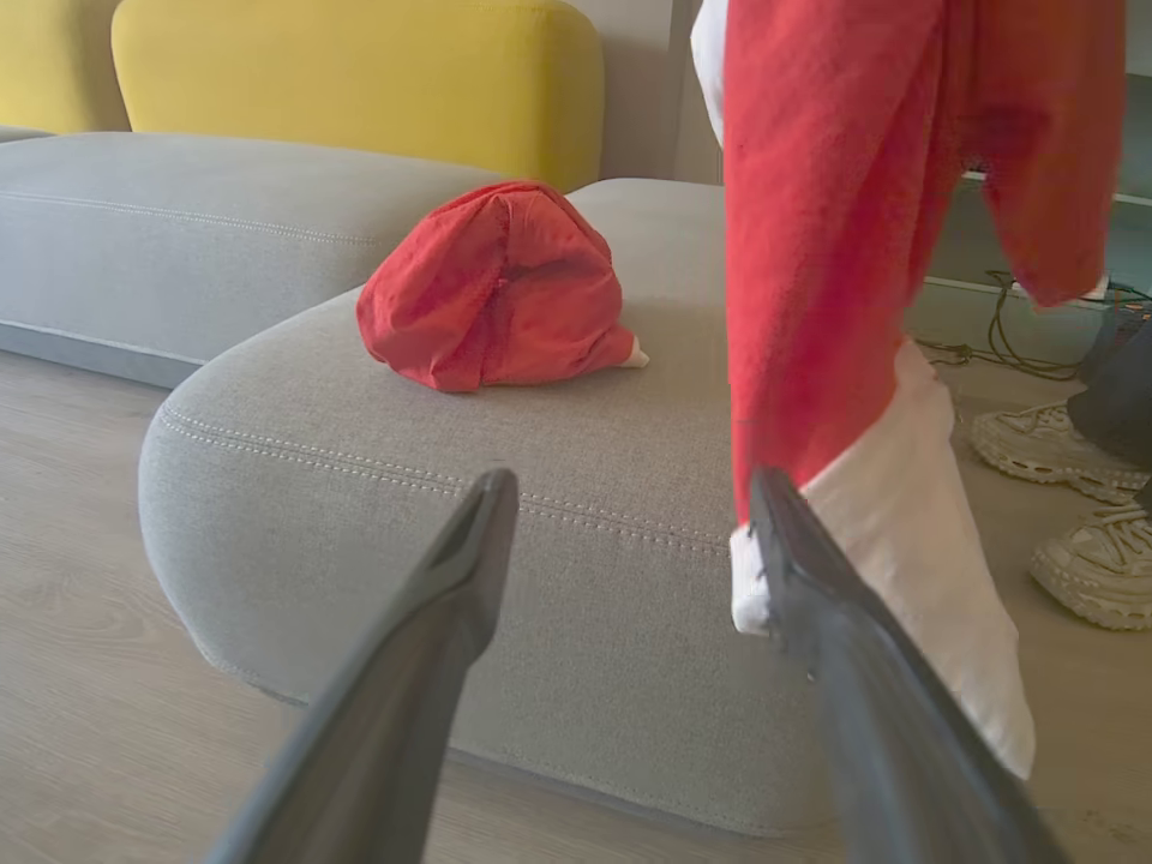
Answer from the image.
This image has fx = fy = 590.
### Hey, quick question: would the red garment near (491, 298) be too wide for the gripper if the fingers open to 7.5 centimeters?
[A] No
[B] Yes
B

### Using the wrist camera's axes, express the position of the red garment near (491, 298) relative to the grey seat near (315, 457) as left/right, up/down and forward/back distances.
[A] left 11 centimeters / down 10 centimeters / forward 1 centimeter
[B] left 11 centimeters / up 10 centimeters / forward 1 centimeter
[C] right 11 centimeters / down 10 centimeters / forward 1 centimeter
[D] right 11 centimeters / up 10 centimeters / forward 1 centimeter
D

